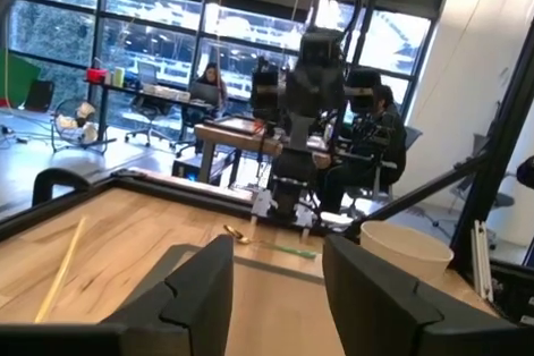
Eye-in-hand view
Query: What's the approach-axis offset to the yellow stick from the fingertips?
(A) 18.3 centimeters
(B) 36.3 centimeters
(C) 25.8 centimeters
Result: C
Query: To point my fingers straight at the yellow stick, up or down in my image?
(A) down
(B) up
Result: A
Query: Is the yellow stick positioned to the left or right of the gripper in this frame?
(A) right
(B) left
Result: B
